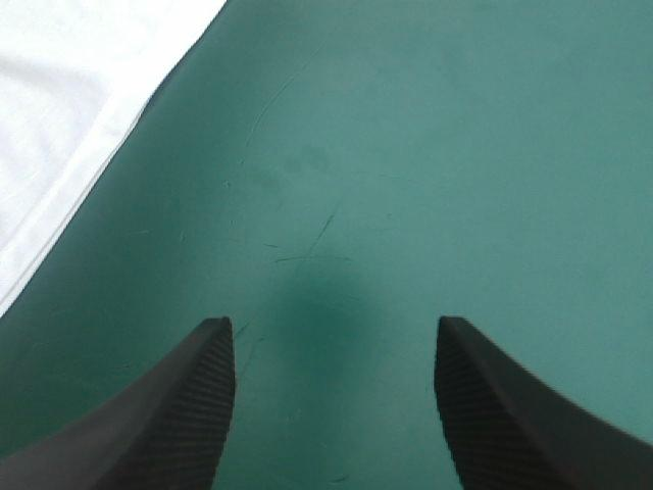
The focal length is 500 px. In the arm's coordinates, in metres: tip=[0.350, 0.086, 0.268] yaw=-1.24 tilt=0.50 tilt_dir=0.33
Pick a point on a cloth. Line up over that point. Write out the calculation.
Cloth: pixel (85, 63)
Going straight down, the gripper lands at: (324, 316)
Gap right in the image: about -0.157 m
Gap up in the image: about 0.155 m
Image right, in the arm's axes = (cos(yaw), sin(yaw)) = (cos(-1.24), sin(-1.24)) = (0.325, -0.946)
Image up, in the arm's axes = (-sin(yaw), cos(yaw)) = (0.946, 0.325)
Move = gap right * image right + gap up * image up = -0.157 * (0.325, -0.946) + 0.155 * (0.946, 0.325) = (0.096, 0.199) m
New position = tip + move = (0.350, 0.086) + (0.096, 0.199) = (0.446, 0.285) m
Length of the move = sqrt(0.096^2 + 0.199^2) = 0.221 m
Already lined up (within 0.02 m)? 0.221 >= 0.02, so no
